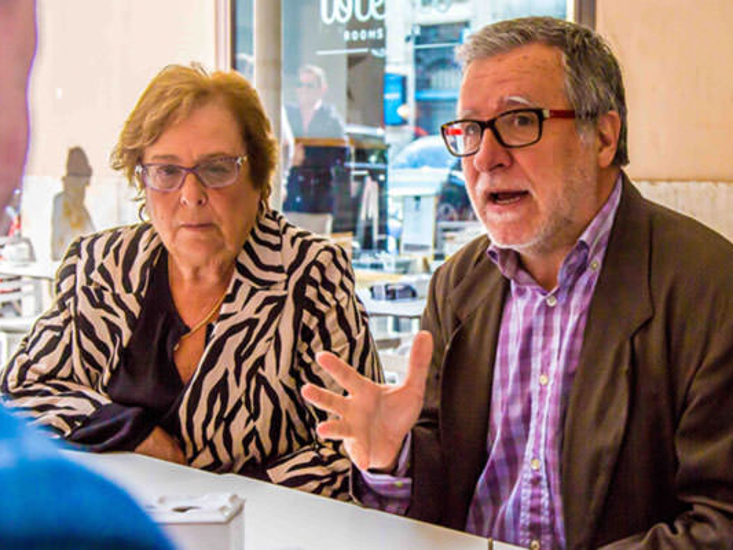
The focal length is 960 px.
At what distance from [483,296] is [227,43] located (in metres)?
4.80

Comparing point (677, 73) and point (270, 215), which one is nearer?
point (270, 215)

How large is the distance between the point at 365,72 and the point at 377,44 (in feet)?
0.62

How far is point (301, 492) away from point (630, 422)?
1.97ft

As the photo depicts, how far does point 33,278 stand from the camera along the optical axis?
5.47 metres

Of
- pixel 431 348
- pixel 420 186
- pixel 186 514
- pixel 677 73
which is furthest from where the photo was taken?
pixel 420 186

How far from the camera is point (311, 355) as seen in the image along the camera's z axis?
87.5 inches

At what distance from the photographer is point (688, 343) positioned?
163cm

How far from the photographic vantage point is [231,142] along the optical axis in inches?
91.3

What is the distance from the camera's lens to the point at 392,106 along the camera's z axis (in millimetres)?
5779

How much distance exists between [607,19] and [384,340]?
2.04m

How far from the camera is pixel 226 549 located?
1.15m

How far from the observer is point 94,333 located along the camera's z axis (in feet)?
7.44

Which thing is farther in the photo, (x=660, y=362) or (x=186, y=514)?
(x=660, y=362)

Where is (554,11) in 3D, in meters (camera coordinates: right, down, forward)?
(0.90, -1.26, 4.57)

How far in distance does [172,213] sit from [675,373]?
120 cm

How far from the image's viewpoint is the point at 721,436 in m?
1.56

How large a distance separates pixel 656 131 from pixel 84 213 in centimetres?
419

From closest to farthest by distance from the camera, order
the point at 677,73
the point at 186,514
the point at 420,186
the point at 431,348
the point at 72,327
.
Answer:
the point at 186,514 < the point at 431,348 < the point at 72,327 < the point at 677,73 < the point at 420,186

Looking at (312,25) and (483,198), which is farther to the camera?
(312,25)

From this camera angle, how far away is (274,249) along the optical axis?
7.58ft

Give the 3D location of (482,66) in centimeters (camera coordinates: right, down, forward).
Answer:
(24, -43, 196)

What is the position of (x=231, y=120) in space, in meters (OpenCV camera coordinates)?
(-0.33, -0.38, 2.35)
